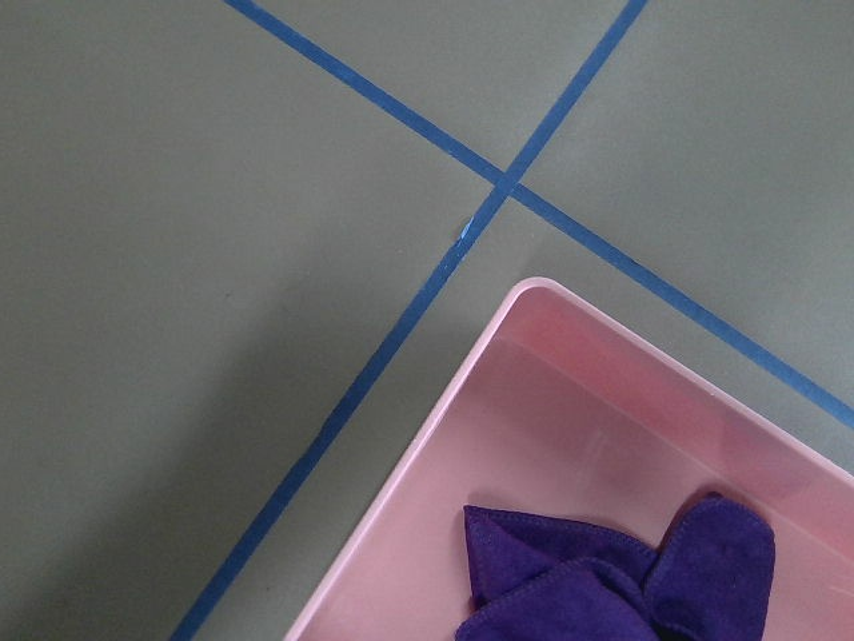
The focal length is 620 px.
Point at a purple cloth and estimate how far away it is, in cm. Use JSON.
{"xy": [553, 580], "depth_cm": 31.6}
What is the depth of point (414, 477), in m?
0.35
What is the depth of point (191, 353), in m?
0.35
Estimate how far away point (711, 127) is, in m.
0.39
